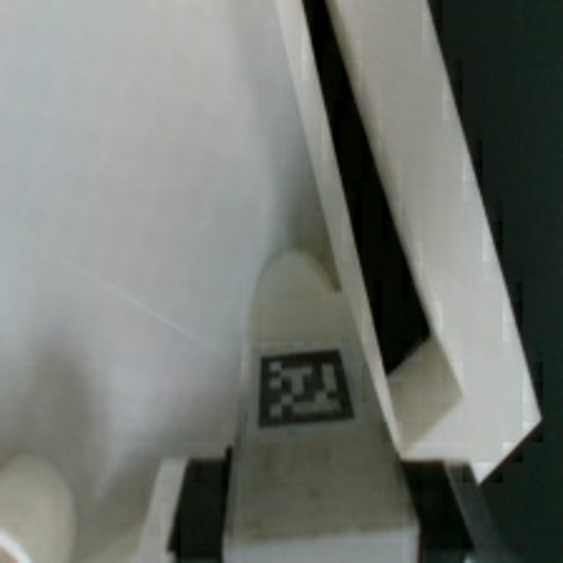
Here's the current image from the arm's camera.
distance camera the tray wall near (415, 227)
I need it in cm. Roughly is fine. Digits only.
12
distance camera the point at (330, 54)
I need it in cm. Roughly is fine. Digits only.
13
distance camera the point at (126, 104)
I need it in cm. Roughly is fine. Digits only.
13
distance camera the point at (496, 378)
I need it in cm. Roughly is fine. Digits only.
13
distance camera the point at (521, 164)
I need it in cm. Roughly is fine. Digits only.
14
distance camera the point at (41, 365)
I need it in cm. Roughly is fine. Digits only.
13
